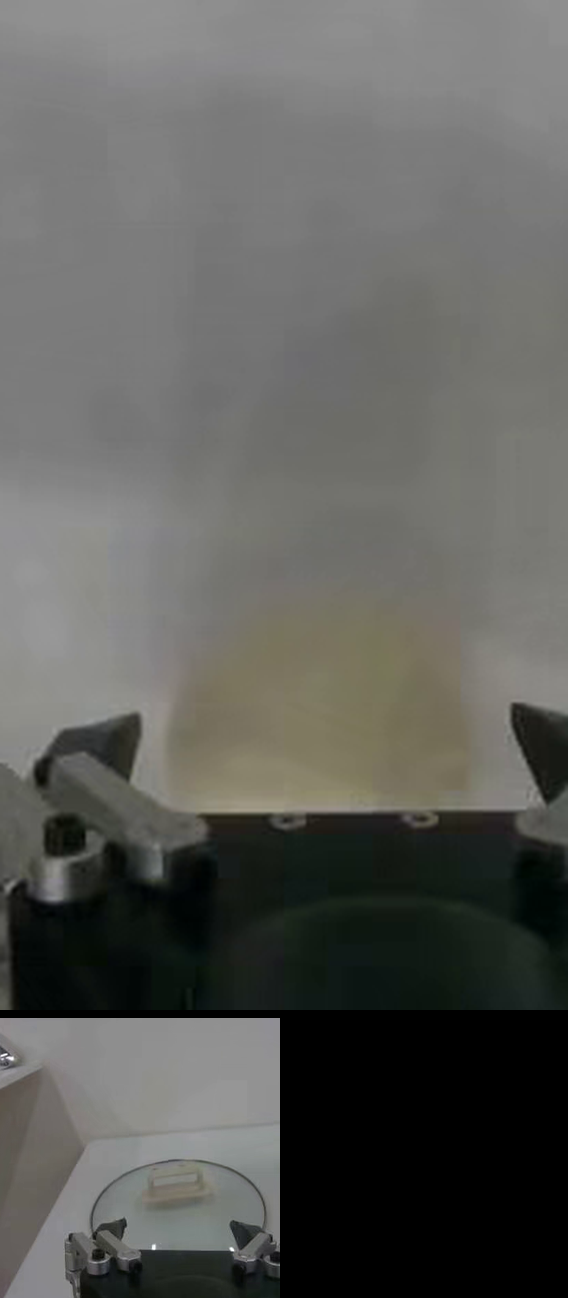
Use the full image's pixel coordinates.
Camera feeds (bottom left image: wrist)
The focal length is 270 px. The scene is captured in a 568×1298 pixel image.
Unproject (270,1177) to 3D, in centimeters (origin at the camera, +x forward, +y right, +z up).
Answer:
(47.5, 24.1, -3.5)

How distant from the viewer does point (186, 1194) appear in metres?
0.416

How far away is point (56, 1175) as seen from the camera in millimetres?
803

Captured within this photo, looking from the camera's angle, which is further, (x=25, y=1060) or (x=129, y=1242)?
(x=25, y=1060)

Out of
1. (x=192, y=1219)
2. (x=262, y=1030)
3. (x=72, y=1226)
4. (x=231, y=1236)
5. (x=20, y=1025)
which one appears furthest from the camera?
(x=20, y=1025)

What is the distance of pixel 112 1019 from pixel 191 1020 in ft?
0.551

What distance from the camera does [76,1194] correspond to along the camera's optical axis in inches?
20.37

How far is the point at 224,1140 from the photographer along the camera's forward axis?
617 mm

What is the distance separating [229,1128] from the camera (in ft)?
2.199

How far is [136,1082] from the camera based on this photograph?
2.131ft

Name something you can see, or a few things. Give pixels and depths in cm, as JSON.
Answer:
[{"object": "cover", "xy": [176, 1212], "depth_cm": 43.1}]

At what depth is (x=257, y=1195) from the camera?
435mm

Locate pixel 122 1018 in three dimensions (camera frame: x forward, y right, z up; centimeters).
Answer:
(58.5, -3.6, 29.9)

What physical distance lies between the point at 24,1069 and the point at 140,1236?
41.4cm

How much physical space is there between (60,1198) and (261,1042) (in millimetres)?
538

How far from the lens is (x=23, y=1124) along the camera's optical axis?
73.1 cm

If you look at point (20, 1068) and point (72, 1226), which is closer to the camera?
point (72, 1226)

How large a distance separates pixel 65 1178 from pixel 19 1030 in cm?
38.7
